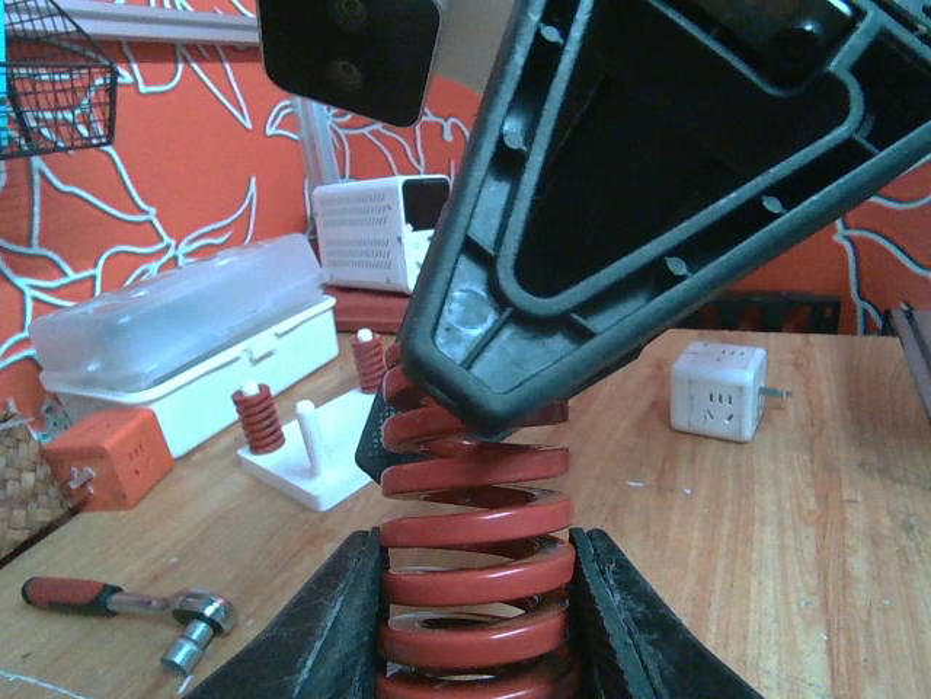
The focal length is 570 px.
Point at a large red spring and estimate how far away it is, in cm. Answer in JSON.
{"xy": [259, 421], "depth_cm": 45.1}
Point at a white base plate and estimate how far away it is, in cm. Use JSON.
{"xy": [282, 469], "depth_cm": 43.7}
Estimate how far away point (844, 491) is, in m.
0.352
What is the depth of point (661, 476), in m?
0.391
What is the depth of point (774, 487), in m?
0.365
